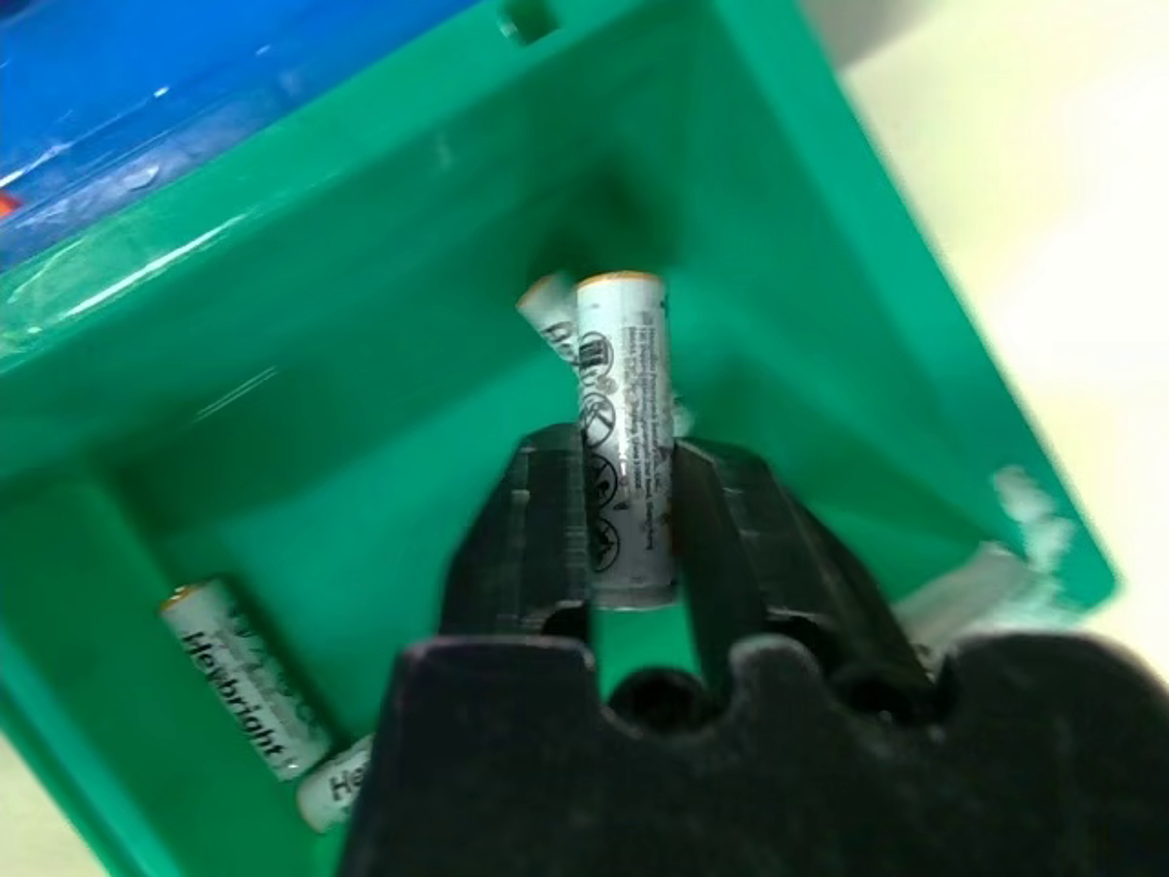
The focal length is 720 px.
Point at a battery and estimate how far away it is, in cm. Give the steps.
Position in the image: (621, 348)
Opposite edges: (617, 273), (641, 608)
Size in the image = sqrt((641 - 617)**2 + (608 - 273)**2) = 336 px
Physical size ~ 4.9 cm
Depth = focal length * physical size / size in the image = 720 * 4.9 / 336 = 10.5 cm
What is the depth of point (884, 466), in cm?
12.4
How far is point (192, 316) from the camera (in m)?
0.106
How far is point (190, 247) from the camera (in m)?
0.093
